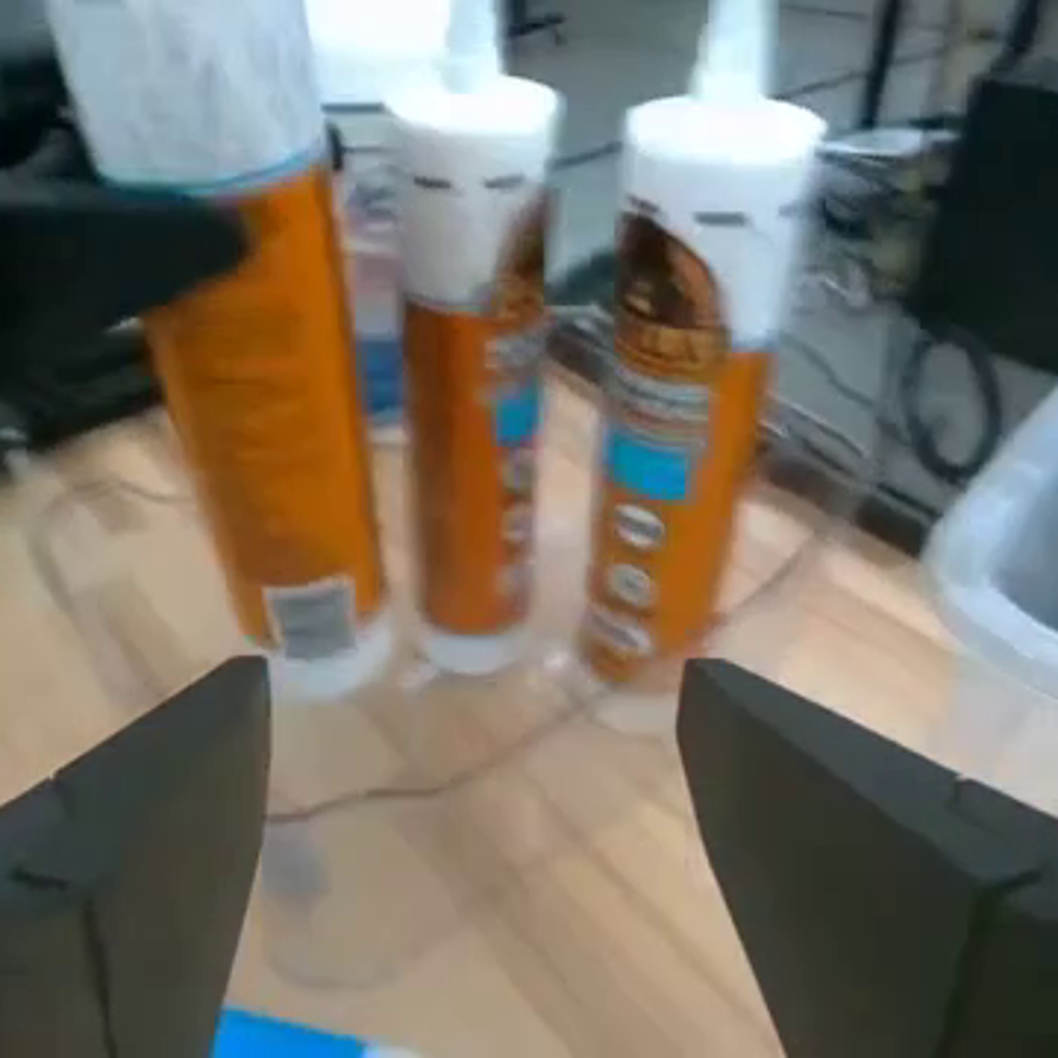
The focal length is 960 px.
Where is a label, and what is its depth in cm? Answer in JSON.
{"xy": [248, 342], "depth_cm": 21.1}
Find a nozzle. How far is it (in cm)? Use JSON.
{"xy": [471, 63], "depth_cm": 26.4}
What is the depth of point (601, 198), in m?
3.033
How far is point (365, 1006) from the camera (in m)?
0.294
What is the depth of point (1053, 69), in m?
1.942
